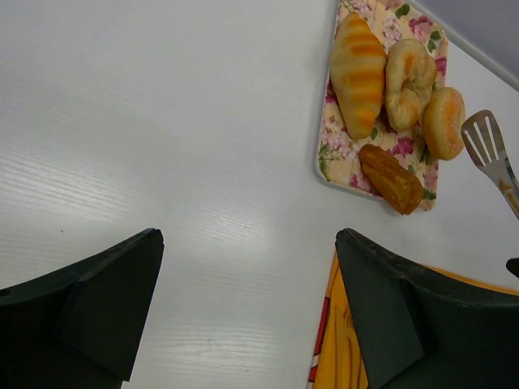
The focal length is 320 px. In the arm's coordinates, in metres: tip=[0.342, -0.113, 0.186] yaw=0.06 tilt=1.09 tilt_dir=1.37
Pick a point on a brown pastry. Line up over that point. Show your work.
Brown pastry: at (399, 185)
Going straight down, the gripper lands at: (175, 238)
Offset right in the image: about 0.261 m
Offset up in the image: about 0.063 m
Image right, in the arm's axes = (cos(yaw), sin(yaw)) = (cos(0.06), sin(0.06)) = (0.998, 0.060)
Image up, in the arm's axes = (-sin(yaw), cos(yaw)) = (-0.060, 0.998)
Move = offset right * image right + offset up * image up = 0.261 * (0.998, 0.060) + 0.063 * (-0.060, 0.998) = (0.257, 0.079) m
Target = tip + move = (0.342, -0.113) + (0.257, 0.079) = (0.599, -0.034) m
Length of the move = sqrt(0.257^2 + 0.079^2) = 0.269 m
Lined up before the move (within 0.02 m)? 0.269 >= 0.02, so no
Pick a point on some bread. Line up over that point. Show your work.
Bread: at (358, 58)
Going straight down, the gripper lands at: (175, 238)
Offset right in the image: about 0.183 m
Offset up in the image: about 0.200 m
Image right, in the arm's axes = (cos(yaw), sin(yaw)) = (cos(0.06), sin(0.06)) = (0.998, 0.060)
Image up, in the arm's axes = (-sin(yaw), cos(yaw)) = (-0.060, 0.998)
Move = offset right * image right + offset up * image up = 0.183 * (0.998, 0.060) + 0.200 * (-0.060, 0.998) = (0.171, 0.211) m
Target = tip + move = (0.342, -0.113) + (0.171, 0.211) = (0.513, 0.098) m
Length of the move = sqrt(0.171^2 + 0.211^2) = 0.272 m
Lined up before the move (within 0.02 m)? 0.272 >= 0.02, so no
